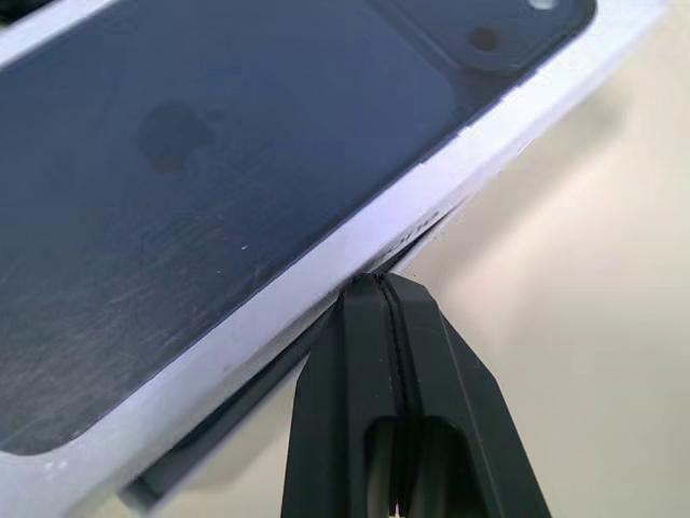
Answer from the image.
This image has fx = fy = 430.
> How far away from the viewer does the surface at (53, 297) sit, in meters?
I'd say 0.083 meters.
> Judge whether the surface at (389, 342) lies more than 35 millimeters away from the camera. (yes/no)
Yes.
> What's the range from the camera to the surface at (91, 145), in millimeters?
The camera is 91 millimeters from the surface at (91, 145).
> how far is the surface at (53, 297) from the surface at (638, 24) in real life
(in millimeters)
Looks like 152 millimeters.
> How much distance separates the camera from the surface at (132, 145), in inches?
Its depth is about 3.6 inches.
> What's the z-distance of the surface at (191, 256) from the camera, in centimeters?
About 8.6 centimeters from the camera.
